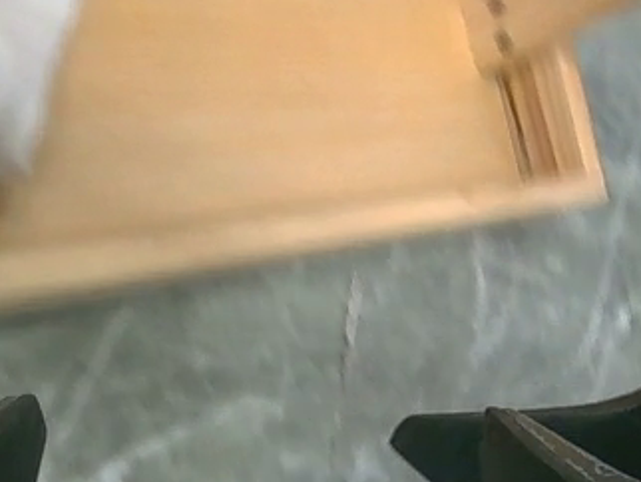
what is distance of pixel (44, 200) to the camera
roughly 32.5 centimeters

Depth-wise, how much farther is pixel (622, 16) than pixel (399, 367)?
roughly 20.5 centimeters

Let me know whether pixel (62, 243) is farther from the camera than 20 centimeters. Yes or no?
yes

what's the gap in depth from pixel (265, 72) to pixel (566, 365)
roughly 9.7 centimeters

How much distance lies between pixel (44, 200) and pixel (622, 16), point to point?
roughly 48.6 centimeters

Determine the distance from pixel (265, 72) to pixel (62, 243).
roughly 14.4 centimeters

